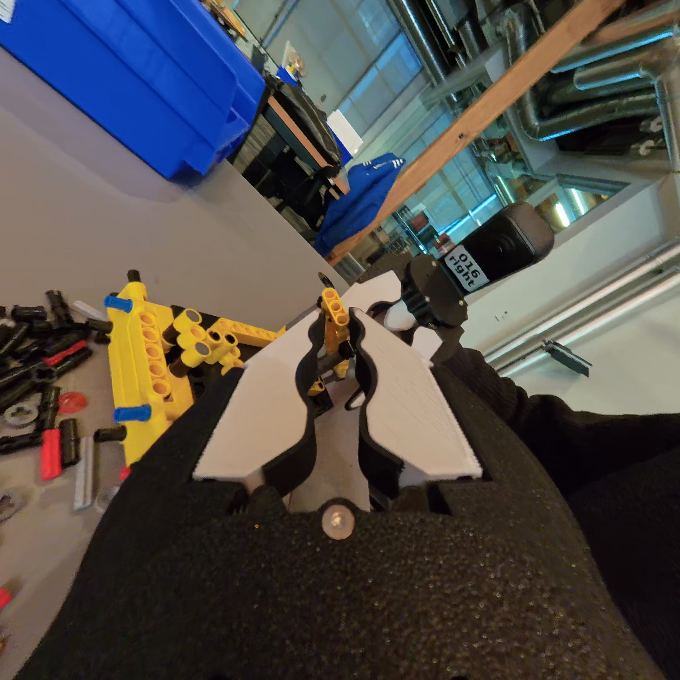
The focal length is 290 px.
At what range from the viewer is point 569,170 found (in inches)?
120.09

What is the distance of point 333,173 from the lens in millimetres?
1325

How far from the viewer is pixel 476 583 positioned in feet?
0.146

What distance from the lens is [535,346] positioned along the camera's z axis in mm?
2542

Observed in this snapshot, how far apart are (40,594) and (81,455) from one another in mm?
38

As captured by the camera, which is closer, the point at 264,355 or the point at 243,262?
the point at 264,355

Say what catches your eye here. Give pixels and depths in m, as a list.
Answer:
- short yellow beam (335, 312): 0.138 m

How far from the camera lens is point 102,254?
157 millimetres

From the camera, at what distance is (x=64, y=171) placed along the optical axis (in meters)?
0.171

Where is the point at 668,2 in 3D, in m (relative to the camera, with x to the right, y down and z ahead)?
(1.721, -1.767, 1.495)

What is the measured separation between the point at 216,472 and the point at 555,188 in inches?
170.96

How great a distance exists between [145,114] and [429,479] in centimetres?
30.3

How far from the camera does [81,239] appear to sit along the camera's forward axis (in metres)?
0.153

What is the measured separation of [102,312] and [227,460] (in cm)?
12.2

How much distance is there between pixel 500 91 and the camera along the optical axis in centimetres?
208.2

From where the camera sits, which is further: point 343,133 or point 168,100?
point 343,133

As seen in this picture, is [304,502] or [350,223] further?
[350,223]

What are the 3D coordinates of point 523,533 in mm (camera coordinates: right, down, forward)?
(35, 37, 54)
